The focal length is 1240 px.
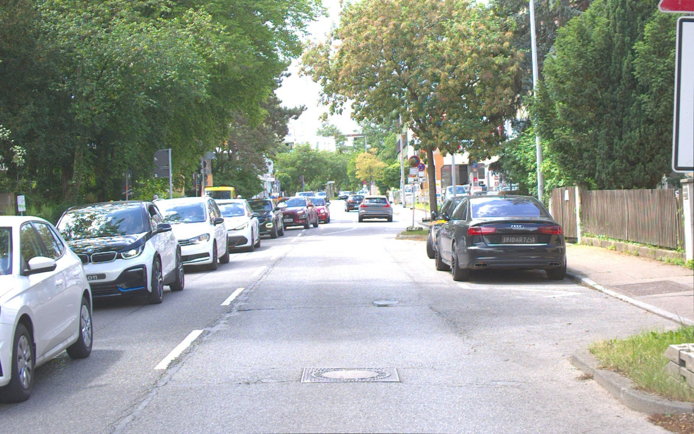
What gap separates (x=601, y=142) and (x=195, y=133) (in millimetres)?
31178

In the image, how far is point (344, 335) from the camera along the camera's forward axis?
43.8 feet

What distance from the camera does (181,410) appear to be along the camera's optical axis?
8921mm

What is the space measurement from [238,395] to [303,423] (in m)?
1.35

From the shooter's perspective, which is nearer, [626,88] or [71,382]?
[71,382]

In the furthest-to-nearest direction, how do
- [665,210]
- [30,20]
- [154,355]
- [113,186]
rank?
[113,186]
[30,20]
[665,210]
[154,355]

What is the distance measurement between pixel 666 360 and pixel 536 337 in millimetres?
3566

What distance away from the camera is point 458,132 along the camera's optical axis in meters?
38.6

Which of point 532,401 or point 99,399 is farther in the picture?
point 99,399

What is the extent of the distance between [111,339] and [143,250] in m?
4.17

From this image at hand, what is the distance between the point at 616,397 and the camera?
8979mm

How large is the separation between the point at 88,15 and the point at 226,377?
105ft

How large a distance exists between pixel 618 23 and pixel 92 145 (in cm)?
1940

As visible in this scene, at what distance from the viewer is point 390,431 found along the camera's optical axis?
7.98m

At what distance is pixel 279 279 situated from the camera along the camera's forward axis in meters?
22.4

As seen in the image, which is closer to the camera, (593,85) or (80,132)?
(593,85)

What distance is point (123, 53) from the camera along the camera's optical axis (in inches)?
1597

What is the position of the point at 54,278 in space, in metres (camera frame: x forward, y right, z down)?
(10.72, -2.51, 0.57)

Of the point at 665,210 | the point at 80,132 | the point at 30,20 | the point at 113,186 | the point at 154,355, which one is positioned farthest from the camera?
the point at 113,186

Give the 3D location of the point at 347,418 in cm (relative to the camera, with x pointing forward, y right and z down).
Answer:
(839, 2, 139)

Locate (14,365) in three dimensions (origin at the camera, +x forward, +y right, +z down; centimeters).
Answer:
(919, -245, 113)

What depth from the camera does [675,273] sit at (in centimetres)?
2038

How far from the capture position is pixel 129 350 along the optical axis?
497 inches
